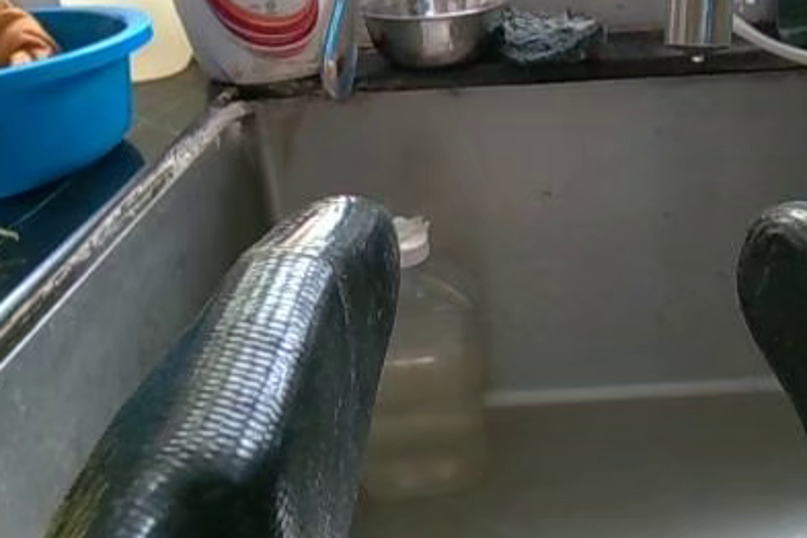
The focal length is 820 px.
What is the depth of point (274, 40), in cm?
45.9
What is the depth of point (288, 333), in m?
0.07
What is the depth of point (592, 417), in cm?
54.8
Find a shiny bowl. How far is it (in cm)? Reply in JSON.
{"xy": [436, 27], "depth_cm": 46.6}
